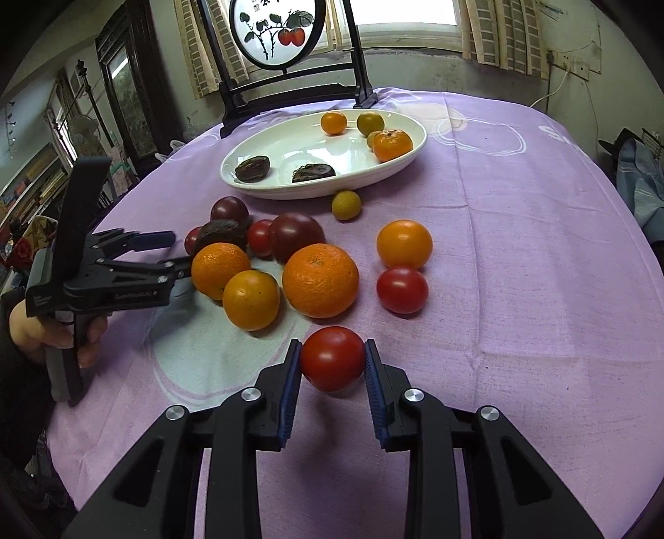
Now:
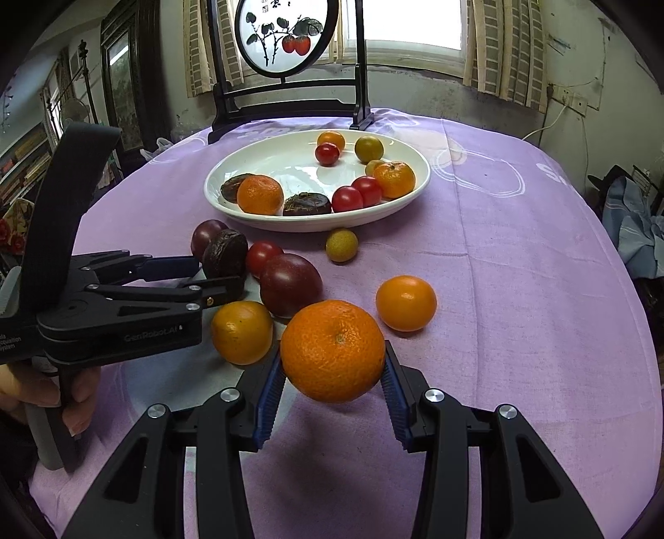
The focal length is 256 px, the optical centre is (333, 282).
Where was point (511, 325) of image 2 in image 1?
[512, 265]
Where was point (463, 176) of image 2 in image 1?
[463, 140]
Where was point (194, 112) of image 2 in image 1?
[203, 113]
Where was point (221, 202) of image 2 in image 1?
[236, 181]
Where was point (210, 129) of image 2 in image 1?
[221, 124]
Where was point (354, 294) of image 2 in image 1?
[357, 244]
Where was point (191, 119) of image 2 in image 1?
[201, 120]
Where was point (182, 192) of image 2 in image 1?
[200, 182]
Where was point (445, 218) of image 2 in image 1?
[444, 177]
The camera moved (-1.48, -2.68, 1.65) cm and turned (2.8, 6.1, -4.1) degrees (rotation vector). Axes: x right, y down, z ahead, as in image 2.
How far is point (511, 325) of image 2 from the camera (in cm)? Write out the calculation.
Same point in image 1: (512, 265)
Lens distortion: too large to triangulate
Depth by eye ≈ 14.9 cm
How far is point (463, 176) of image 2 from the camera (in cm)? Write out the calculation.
Same point in image 1: (463, 140)
Lens distortion: too large to triangulate
Depth by eye ≈ 28.9 cm
